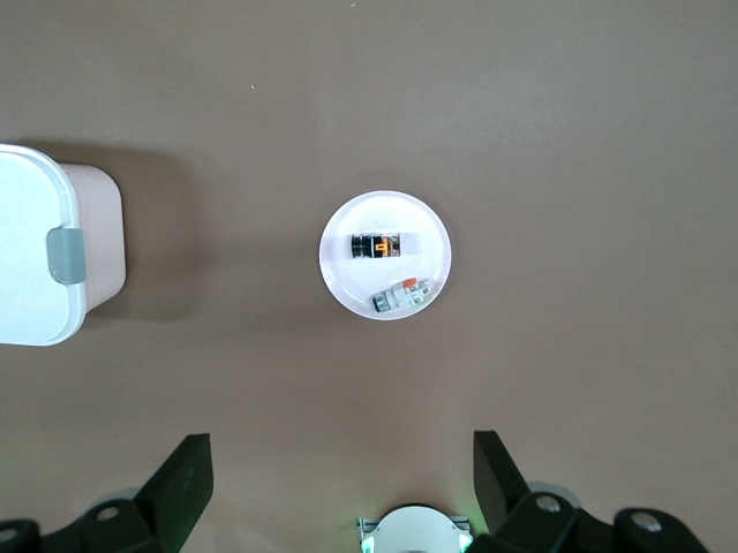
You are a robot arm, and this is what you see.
how much further back is the spot at [113, 402] compared to the spot at [268, 142]
[centimetres] Number only.
11.4
how far away is the spot at [66, 507] from the camera in this shot
[centimetres] Number only.
78.8
Work out how far the spot at [573, 38] is from the camera's viewpoint. [centimetres] Number only.
56.1
Camera distance of the spot at [418, 380] in centimetres? Number only.
68.7
Say the depth of the spot at [148, 310]. [centimetres] Number only.
68.7
What's the as-the-crow-flies distance from the spot at [418, 380] to the spot at [66, 507] in centimetres? Number only.
67.2
Taking depth into account, what's the distance between the spot at [148, 310] and the spot at [573, 38] in centimetres? Number only.
71.0
How much distance separates the camera from the spot at [712, 525] in centimetres? Number only.
71.4
